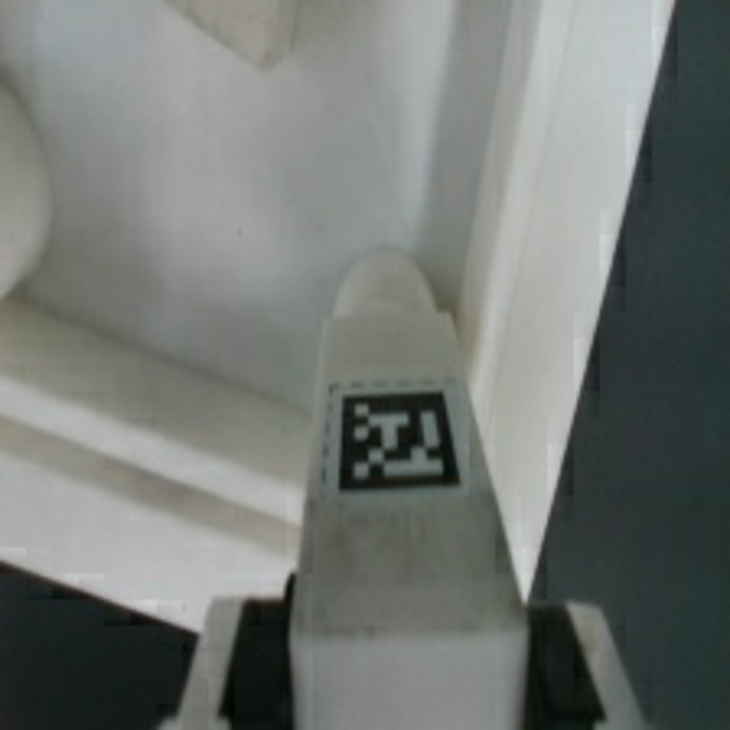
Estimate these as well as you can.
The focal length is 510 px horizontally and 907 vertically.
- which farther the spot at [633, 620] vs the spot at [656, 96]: spot at [633, 620]
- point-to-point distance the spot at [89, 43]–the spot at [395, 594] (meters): 0.124
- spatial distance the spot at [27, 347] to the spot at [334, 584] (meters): 0.115
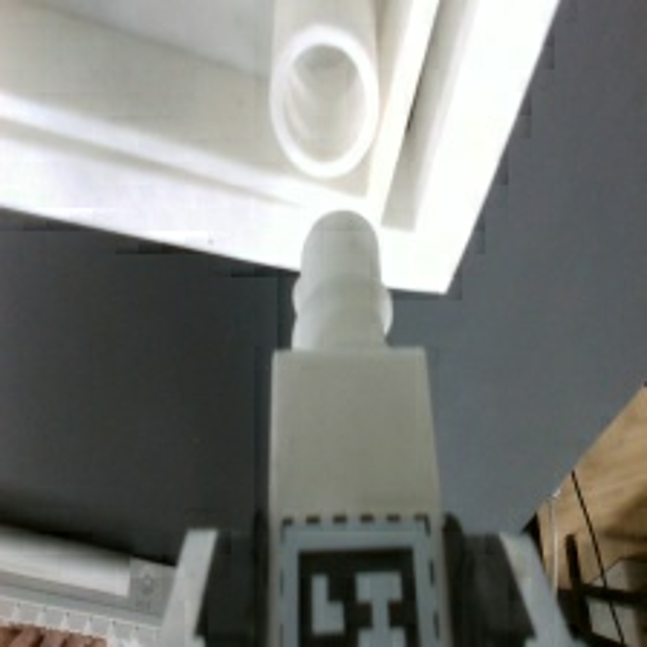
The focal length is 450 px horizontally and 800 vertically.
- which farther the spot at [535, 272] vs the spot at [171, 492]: spot at [171, 492]
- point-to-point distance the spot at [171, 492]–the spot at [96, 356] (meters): 0.108
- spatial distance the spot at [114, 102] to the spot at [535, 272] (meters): 0.186
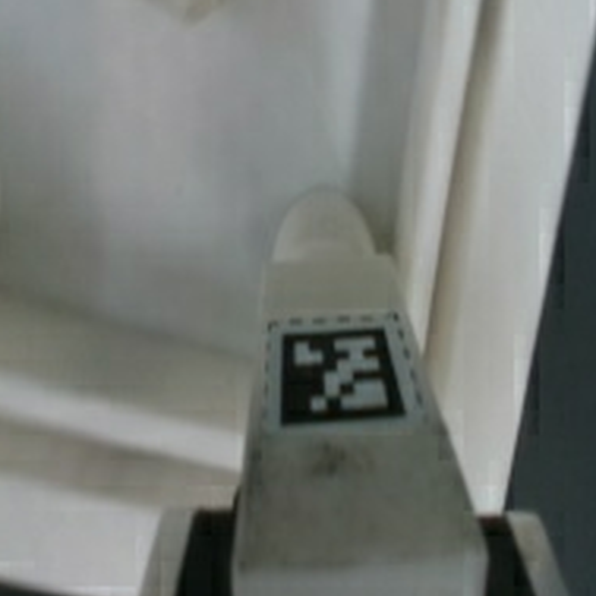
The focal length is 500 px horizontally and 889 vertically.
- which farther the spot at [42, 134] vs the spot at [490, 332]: spot at [42, 134]
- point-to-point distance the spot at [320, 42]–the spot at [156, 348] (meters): 0.071
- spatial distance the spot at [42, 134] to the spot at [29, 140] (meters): 0.004
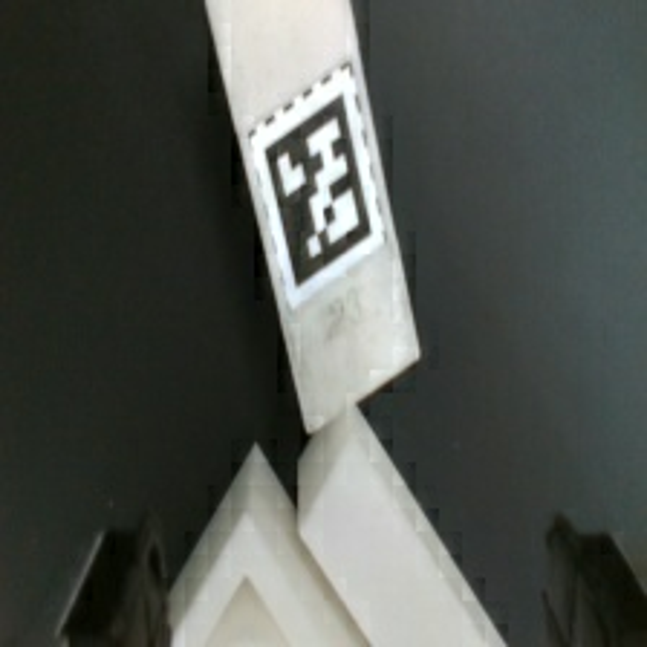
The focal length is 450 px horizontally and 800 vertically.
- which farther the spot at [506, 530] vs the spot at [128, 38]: spot at [506, 530]
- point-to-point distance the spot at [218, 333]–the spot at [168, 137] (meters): 0.035
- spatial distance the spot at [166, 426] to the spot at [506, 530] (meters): 0.110
